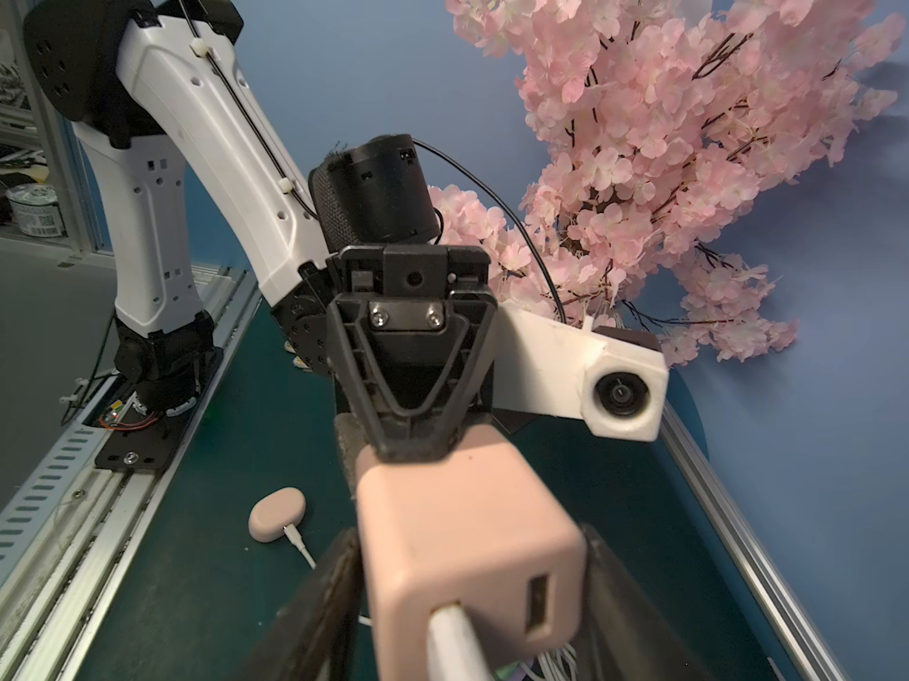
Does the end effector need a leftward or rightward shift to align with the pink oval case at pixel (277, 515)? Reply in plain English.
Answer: To center on the pink oval case at pixel (277, 515), the arm must translate left.
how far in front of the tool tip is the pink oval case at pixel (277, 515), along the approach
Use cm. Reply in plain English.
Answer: In the pointing direction, the distance still to close between the jaws and the pink oval case at pixel (277, 515) is 25.0 cm.
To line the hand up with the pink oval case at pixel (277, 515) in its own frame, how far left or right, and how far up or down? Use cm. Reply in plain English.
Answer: To center the pink oval case at pixel (277, 515) on the tool axis, the gripper moves 20.9 cm to the left and 29.0 cm down.
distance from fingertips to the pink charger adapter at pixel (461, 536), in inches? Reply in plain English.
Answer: The pink charger adapter at pixel (461, 536) sits 0.7 in from the gripper's fingertips.
